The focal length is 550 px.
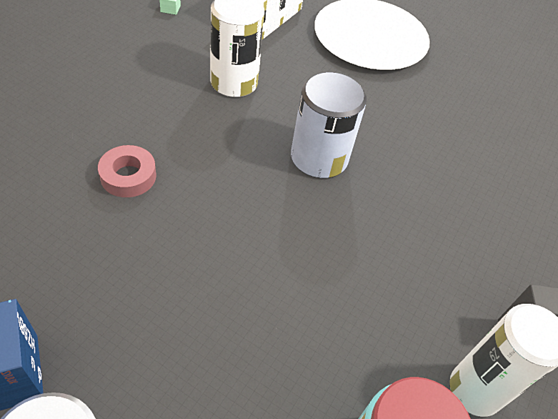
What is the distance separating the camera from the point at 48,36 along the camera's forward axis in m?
0.799

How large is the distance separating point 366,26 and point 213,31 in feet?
0.999

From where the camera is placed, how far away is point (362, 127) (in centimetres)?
75.0

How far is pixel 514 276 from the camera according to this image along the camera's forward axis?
2.063 ft

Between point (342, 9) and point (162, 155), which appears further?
point (342, 9)

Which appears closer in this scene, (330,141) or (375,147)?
(330,141)

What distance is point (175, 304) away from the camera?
56.5cm

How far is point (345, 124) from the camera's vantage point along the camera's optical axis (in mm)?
613

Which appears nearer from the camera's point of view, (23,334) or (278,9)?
(23,334)

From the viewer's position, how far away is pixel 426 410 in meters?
0.414

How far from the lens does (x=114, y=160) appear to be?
25.45 inches

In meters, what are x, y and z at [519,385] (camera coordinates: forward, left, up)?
(0.457, -0.198, -0.145)

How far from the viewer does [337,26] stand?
875mm

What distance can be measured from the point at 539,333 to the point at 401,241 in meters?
0.225

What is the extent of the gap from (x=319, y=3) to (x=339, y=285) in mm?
532

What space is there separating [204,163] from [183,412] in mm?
301

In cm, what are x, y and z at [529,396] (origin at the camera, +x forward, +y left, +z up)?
(54.4, -24.5, -18.3)
